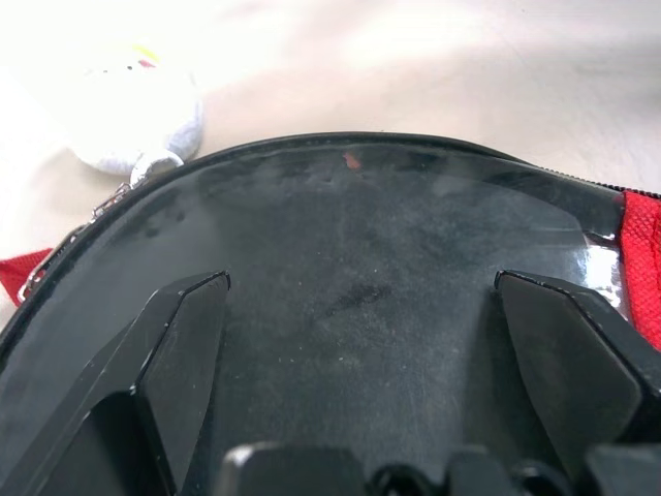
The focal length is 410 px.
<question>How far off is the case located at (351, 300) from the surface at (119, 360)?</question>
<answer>roughly 6 cm</answer>
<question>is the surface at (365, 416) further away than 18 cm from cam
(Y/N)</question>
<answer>N.</answer>
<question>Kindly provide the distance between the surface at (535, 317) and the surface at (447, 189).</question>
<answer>They're about 6 cm apart.</answer>
